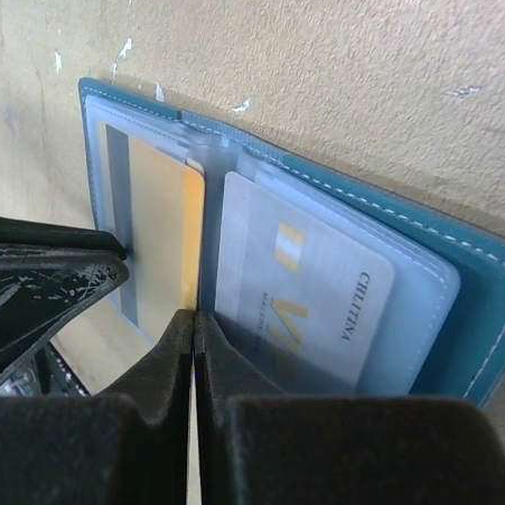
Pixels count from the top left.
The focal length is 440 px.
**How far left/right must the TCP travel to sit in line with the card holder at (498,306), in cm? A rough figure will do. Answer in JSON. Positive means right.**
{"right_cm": 6}

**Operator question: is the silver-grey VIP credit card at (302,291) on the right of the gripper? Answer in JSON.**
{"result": true}

